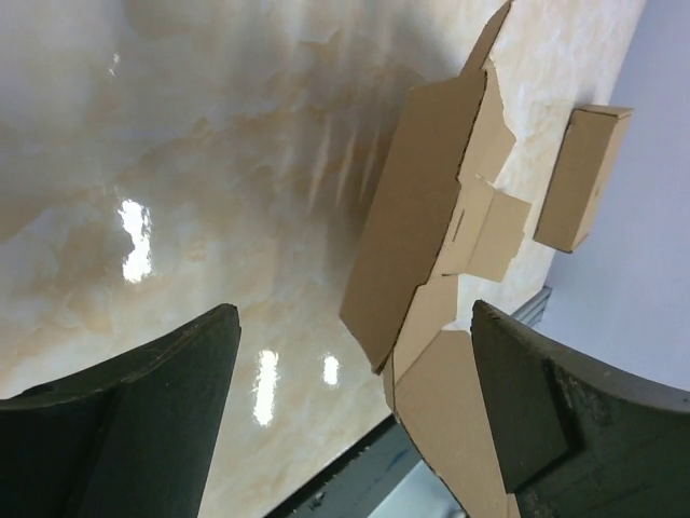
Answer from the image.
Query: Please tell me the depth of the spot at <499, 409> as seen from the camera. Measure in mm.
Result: Approximately 119 millimeters.
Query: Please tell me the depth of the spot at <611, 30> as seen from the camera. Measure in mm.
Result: Approximately 521 millimeters.
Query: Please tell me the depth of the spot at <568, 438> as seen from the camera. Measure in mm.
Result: Approximately 80 millimeters.
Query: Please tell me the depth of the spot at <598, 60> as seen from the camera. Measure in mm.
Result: Approximately 527 millimeters.
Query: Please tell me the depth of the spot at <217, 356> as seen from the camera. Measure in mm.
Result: Approximately 126 millimeters.
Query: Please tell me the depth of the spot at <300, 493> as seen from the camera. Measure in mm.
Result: Approximately 333 millimeters.
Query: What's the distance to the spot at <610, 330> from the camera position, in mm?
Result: Approximately 780 millimeters.
